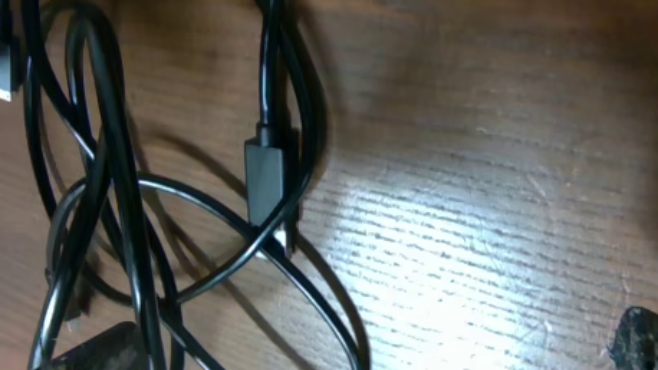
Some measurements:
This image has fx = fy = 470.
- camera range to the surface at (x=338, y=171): 14 cm
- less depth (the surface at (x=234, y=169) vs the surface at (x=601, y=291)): The surface at (x=601, y=291)
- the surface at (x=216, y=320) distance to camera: 18 cm
